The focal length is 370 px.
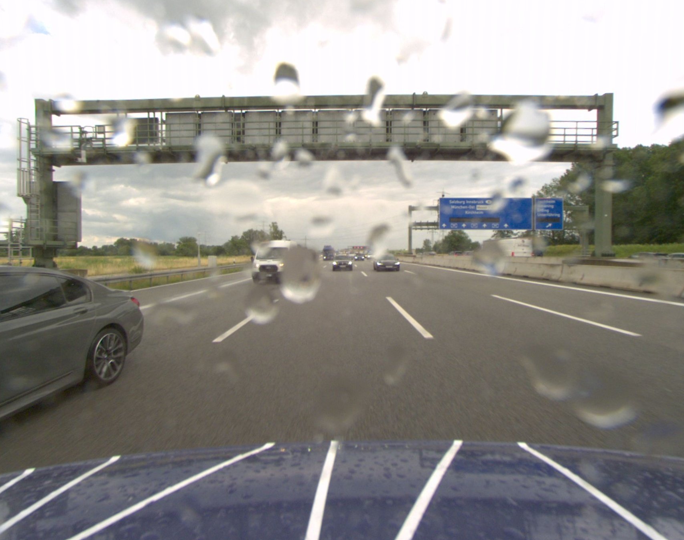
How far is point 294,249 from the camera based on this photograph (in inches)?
865

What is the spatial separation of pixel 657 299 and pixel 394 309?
8248 mm

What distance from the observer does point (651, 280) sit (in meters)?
12.0

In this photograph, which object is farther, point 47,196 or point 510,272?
point 510,272

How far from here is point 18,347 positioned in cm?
322

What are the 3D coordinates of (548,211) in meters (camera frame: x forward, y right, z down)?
(64.34, 36.15, -10.31)

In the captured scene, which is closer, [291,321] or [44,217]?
[291,321]

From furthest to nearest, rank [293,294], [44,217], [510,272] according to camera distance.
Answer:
[510,272] > [44,217] > [293,294]

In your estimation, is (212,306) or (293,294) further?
(293,294)

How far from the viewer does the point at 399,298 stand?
1313cm

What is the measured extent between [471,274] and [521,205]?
46612 mm

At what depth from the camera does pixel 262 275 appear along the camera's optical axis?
19073 mm

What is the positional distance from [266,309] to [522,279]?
1523 cm

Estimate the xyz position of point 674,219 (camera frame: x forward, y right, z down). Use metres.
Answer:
(79.24, 71.42, -10.87)

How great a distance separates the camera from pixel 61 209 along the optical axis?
58.5ft

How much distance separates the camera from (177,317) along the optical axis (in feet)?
33.2

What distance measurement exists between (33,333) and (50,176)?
61.5 ft

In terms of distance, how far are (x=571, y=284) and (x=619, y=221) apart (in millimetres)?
3791

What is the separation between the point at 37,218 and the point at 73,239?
1691 millimetres

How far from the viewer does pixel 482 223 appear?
64.5 meters

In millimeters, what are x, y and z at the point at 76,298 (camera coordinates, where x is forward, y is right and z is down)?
(4083, -3002, 316)

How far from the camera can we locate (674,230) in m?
80.4

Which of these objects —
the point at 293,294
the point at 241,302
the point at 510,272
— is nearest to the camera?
the point at 241,302
